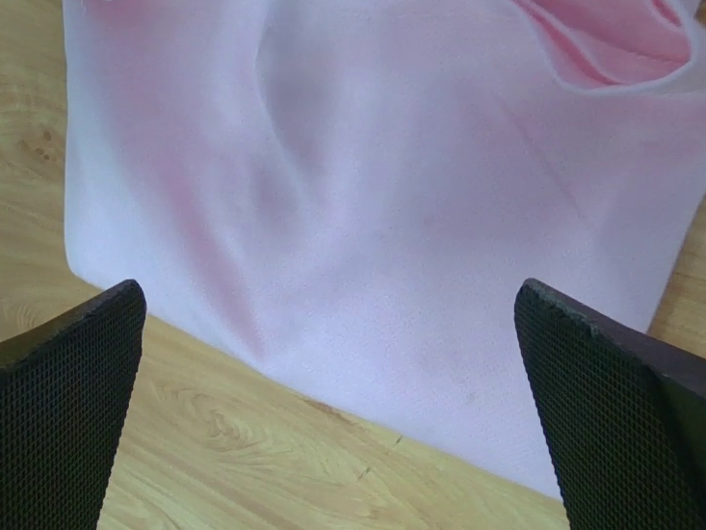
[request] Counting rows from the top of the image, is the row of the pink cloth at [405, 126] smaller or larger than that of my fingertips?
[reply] The row number is smaller for the pink cloth at [405, 126].
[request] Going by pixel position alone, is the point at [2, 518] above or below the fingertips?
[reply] In the picture, the point at [2, 518] is below the fingertips.
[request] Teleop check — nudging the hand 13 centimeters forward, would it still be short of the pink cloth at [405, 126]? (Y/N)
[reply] N.
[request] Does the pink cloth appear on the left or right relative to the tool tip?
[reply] Going by the photo, right.
